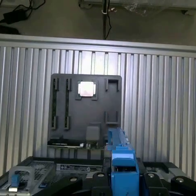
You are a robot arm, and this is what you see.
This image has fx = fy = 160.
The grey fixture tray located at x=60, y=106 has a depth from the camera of forty-seven centimetres.
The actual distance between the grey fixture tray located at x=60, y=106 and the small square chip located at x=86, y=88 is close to nine centimetres.
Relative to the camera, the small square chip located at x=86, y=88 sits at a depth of forty-six centimetres.
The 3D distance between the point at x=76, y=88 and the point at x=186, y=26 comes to one hundred thirty-six centimetres.
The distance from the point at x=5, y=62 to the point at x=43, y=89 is fourteen centimetres.
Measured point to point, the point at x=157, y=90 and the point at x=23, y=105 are forty centimetres apart.
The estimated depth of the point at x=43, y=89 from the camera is forty-eight centimetres.
